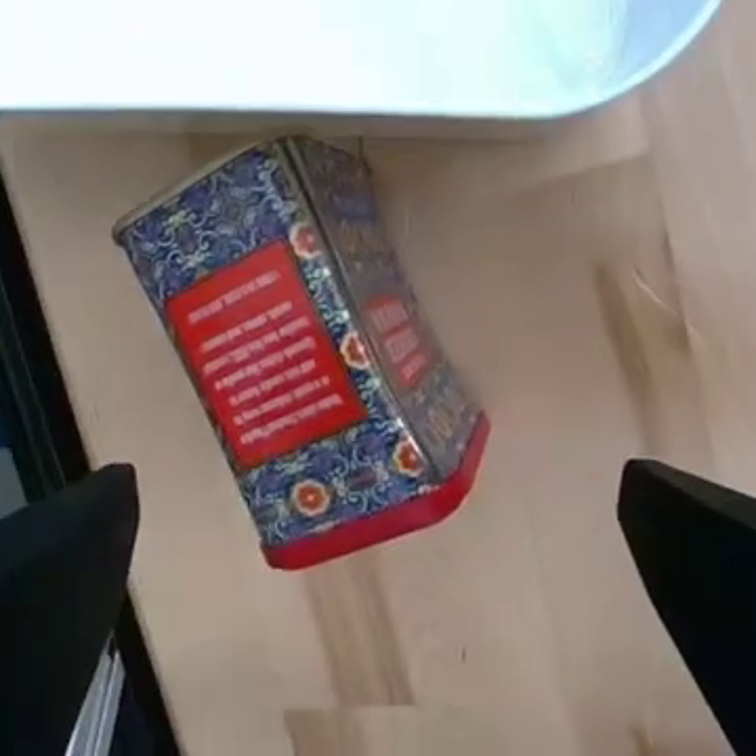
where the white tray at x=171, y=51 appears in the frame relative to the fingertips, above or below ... above
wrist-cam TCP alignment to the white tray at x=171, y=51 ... 5.2 cm to the left and 7.6 cm up
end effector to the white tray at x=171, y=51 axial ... 11.7 cm
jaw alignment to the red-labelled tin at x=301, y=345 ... 1.3 cm to the left and 1.7 cm up
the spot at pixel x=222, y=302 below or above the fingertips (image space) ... above
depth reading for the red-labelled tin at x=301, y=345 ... 12.7 cm
